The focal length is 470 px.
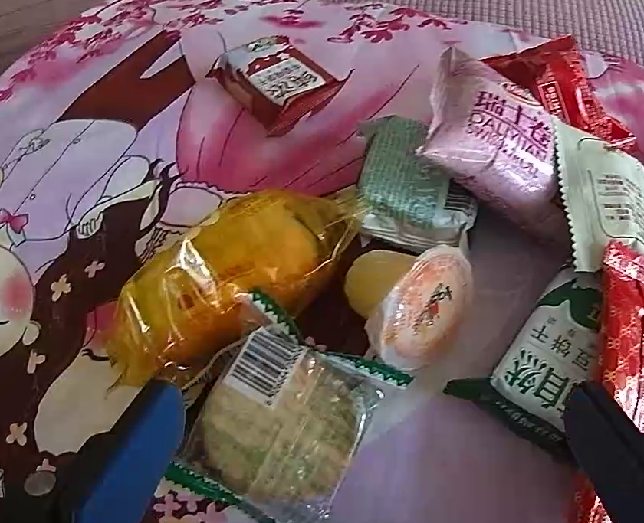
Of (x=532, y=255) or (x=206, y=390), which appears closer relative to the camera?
(x=206, y=390)

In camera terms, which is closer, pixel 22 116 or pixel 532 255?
pixel 532 255

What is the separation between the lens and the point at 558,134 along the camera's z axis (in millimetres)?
166

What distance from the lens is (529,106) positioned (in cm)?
16.4

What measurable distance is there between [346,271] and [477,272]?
2.19 inches

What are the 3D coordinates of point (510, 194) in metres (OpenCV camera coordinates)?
(0.071, -0.026, 0.166)

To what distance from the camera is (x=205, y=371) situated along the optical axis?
15.7cm

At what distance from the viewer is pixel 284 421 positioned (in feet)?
0.467

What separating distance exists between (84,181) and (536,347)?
235 mm

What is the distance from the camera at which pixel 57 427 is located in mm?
174

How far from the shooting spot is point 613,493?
0.072 meters

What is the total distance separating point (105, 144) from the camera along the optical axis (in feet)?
0.818

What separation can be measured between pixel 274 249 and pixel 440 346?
7.3 centimetres

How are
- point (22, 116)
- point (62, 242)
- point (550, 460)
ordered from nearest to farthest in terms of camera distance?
point (550, 460) < point (62, 242) < point (22, 116)

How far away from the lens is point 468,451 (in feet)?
0.501

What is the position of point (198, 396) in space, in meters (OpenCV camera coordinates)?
(-0.042, 0.045, 0.151)

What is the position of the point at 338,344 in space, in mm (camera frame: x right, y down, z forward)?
(6, 33, 183)

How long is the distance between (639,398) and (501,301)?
0.073 metres

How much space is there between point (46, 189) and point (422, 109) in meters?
0.222

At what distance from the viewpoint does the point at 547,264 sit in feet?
0.626

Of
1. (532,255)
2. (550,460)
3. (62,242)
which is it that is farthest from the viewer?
(62,242)

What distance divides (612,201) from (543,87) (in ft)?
0.245

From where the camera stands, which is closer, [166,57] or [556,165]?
[556,165]
